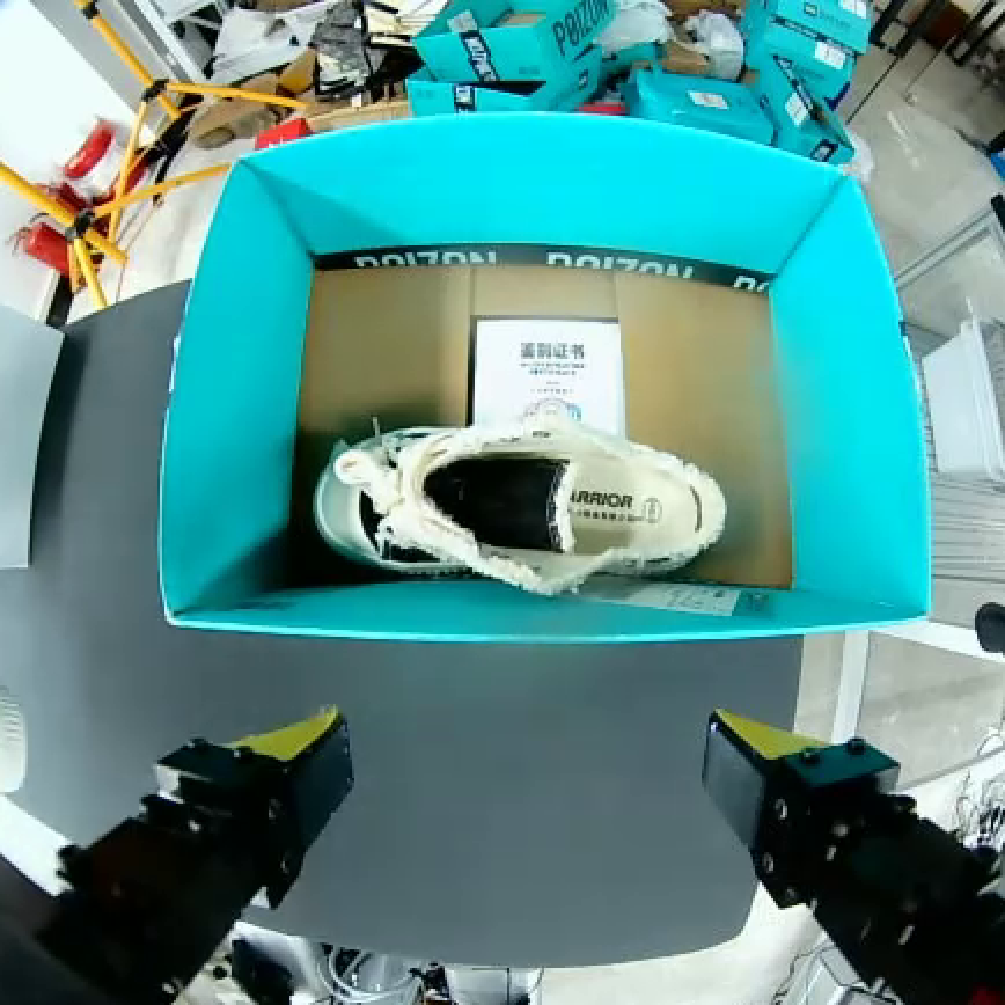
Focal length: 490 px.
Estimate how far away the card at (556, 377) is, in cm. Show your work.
True span ≈ 11.1 cm
Opposite edges: (473, 377), (621, 377)
Span in pixels = 621 − 473 = 148 px
Depth = focal length × true span / span in pixels = 490 × 11.1 / 148 = 36.8 cm
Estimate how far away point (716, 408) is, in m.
0.34
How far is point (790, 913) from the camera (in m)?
1.10
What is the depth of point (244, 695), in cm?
34.9
